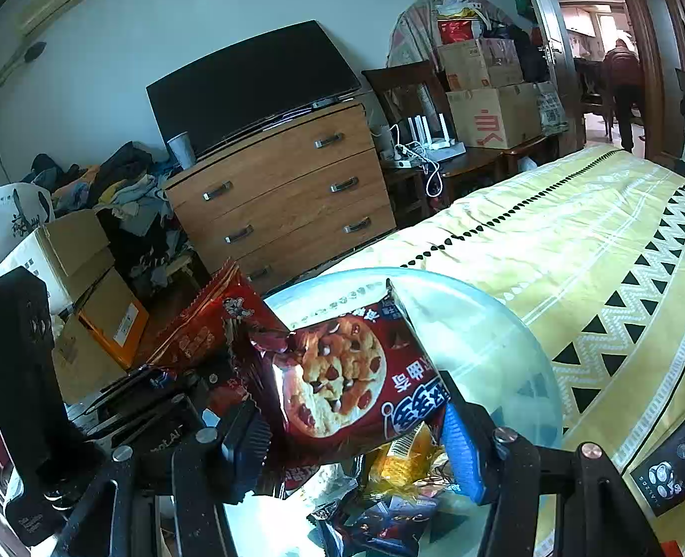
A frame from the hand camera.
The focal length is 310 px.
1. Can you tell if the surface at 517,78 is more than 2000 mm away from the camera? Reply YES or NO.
NO
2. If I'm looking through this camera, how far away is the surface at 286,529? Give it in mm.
245
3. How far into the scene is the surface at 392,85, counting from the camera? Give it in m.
1.322
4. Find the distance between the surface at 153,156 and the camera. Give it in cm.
110.0
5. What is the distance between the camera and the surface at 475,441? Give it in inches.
2.7
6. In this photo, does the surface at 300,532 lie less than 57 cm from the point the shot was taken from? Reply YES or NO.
YES
